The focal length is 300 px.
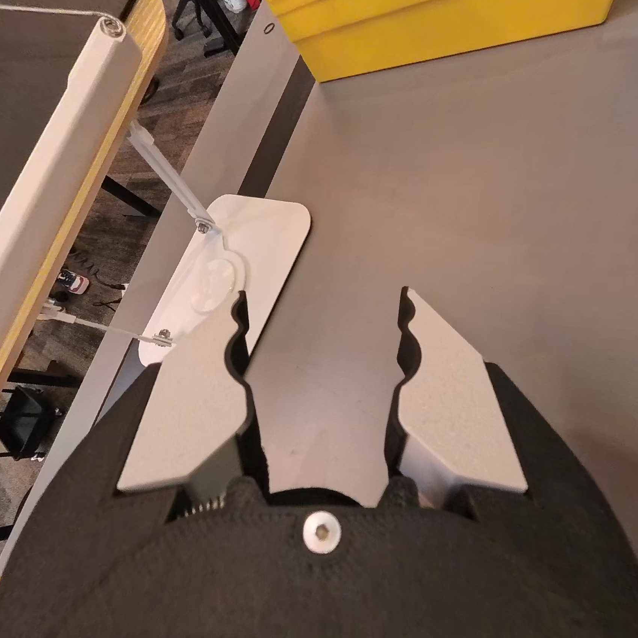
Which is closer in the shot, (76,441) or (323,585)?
(323,585)

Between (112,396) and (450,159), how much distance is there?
0.44 m

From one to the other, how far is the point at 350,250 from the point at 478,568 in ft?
0.82

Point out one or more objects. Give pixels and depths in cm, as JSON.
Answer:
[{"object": "bare grey desk", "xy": [471, 195], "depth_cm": 23.7}]

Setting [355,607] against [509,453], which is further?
[509,453]

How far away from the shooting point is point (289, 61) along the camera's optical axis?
40.8 cm

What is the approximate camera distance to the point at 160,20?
211 millimetres

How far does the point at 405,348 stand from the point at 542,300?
5.77 inches

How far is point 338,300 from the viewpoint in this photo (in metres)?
0.27

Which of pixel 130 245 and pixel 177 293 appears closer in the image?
pixel 177 293

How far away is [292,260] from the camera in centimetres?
29.6

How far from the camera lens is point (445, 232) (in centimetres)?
23.8

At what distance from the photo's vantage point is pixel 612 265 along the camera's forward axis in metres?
0.18

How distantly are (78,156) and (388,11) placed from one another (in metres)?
0.28

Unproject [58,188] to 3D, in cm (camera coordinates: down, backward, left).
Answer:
(-7.2, -17.1, 14.3)

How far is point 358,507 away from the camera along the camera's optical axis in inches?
2.04

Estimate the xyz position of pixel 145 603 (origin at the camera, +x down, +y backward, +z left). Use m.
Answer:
(0.039, -0.042, 0.024)

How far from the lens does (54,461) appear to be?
381 millimetres
